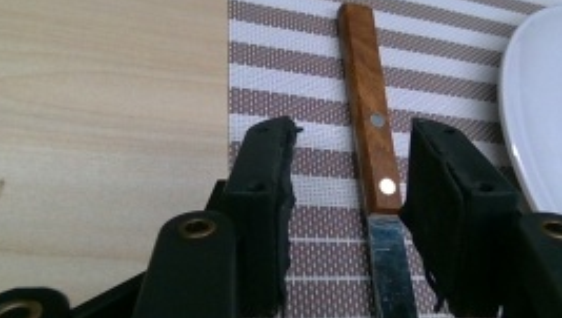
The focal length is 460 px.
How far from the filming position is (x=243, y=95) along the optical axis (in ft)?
0.56

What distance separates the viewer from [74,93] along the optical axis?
6.03 inches

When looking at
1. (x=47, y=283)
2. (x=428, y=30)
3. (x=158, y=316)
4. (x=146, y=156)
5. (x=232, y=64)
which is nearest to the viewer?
(x=158, y=316)

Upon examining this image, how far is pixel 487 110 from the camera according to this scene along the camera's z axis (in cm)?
20.4

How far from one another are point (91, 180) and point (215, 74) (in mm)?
58

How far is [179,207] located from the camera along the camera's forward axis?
0.15 m

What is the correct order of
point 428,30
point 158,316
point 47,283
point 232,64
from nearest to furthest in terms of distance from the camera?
point 158,316 → point 47,283 → point 232,64 → point 428,30

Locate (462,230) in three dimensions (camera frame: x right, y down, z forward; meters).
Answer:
(0.030, 0.012, 0.074)

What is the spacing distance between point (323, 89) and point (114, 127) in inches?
3.13

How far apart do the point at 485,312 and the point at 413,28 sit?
16.8 centimetres

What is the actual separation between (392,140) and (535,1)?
162 millimetres

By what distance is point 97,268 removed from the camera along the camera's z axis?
132 millimetres

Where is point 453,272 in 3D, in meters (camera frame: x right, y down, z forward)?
(0.029, 0.019, 0.077)

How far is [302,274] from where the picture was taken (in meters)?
0.15

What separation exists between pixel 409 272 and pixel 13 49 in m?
0.15

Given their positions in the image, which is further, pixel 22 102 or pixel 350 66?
pixel 350 66

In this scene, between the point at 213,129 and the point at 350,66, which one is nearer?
the point at 213,129

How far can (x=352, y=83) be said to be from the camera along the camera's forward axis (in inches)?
7.12

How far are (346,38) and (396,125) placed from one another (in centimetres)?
4.3

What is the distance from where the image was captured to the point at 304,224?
15.4 centimetres

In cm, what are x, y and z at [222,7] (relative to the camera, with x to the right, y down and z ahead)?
(-2.4, -6.3, 18.7)

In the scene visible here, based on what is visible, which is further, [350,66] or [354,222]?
[350,66]

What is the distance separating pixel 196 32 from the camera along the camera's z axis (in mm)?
178
